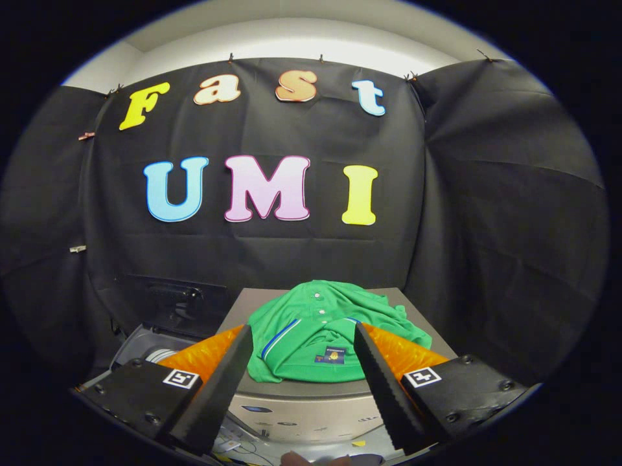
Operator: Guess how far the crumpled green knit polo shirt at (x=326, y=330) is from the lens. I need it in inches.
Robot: Somewhere near 10.4 inches.
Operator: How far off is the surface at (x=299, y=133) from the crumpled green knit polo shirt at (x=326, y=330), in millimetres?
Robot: Close to 862 millimetres.
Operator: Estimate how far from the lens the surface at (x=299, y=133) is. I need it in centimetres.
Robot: Estimated at 82.7 centimetres.
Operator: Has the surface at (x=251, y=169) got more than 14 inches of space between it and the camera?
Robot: Yes
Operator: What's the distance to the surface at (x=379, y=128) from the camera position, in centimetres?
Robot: Close to 85.3 centimetres.
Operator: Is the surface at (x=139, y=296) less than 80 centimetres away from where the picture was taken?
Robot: Yes
